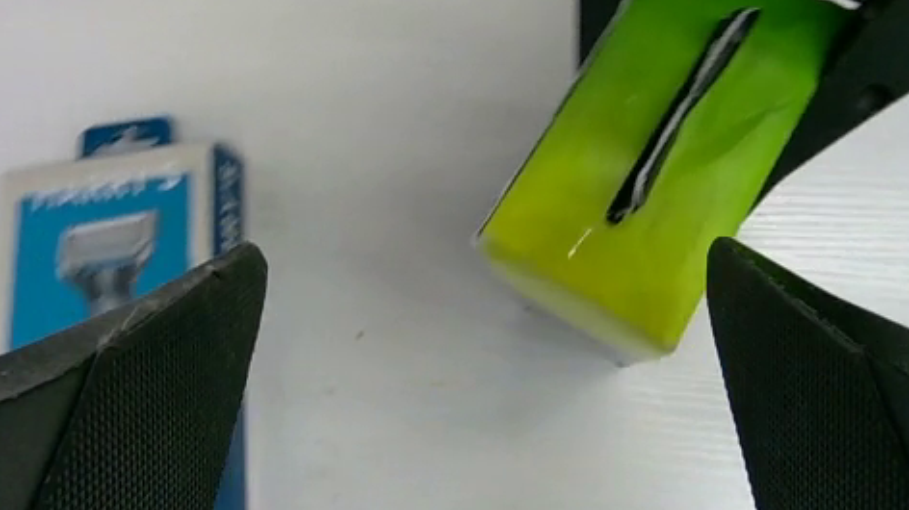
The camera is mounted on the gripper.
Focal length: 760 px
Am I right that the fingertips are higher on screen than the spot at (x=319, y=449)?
yes
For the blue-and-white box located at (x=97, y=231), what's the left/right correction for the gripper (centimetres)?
left 18 cm
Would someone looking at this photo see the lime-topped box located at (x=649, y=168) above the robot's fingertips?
yes
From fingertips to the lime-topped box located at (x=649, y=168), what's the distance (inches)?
about 2 in
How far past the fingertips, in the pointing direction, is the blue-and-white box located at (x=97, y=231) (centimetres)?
about 12 cm
